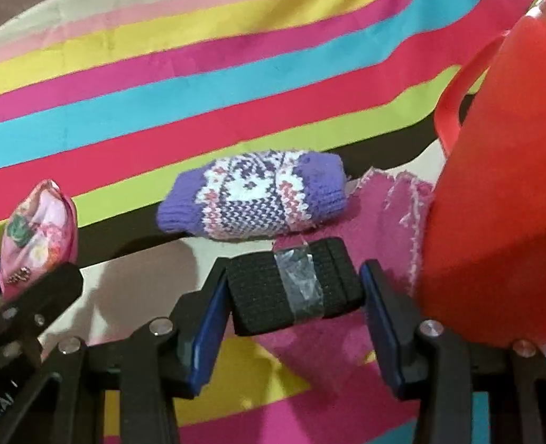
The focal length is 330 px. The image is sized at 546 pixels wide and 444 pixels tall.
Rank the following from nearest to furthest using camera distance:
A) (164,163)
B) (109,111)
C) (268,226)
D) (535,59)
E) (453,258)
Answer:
1. (535,59)
2. (453,258)
3. (268,226)
4. (164,163)
5. (109,111)

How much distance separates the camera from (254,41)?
364mm

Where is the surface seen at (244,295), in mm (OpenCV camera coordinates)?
(-9, 24, 105)

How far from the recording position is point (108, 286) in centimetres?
21.3

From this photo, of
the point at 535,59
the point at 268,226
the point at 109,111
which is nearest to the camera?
the point at 535,59

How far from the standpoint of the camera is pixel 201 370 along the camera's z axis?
0.076 m

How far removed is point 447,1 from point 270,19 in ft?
0.818

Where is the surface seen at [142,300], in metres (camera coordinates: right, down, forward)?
(-0.088, 0.055, 0.205)

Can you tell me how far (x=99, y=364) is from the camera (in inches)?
2.83

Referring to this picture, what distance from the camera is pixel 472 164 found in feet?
0.363

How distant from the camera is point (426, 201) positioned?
14.6 centimetres

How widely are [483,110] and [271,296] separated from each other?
105mm

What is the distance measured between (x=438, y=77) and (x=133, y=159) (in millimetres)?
336

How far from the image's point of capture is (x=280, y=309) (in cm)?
10.3

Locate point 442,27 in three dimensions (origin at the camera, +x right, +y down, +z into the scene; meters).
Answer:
(0.217, -0.245, 0.323)

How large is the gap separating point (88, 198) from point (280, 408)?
0.794 ft

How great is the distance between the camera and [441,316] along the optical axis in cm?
14.4

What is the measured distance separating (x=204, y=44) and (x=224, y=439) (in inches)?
15.54

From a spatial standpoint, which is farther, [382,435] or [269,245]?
[269,245]

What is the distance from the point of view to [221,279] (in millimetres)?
106

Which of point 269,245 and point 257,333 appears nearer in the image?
point 257,333

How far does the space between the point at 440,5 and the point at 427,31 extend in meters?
0.059

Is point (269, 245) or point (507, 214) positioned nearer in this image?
point (507, 214)
